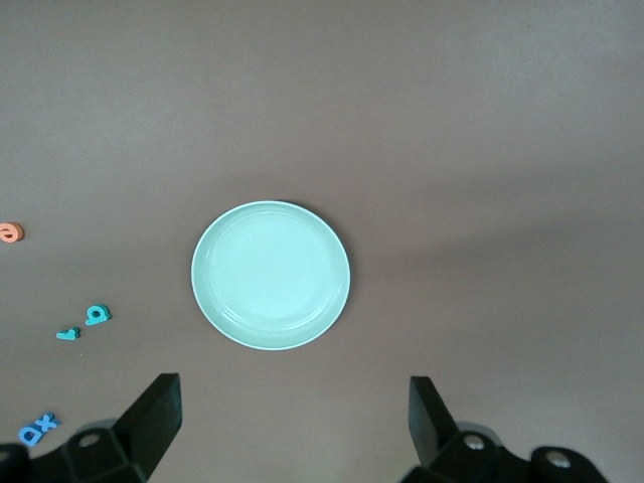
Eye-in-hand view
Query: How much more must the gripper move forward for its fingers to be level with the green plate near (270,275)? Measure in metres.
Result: 0.346 m
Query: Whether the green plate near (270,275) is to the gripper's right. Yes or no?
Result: no
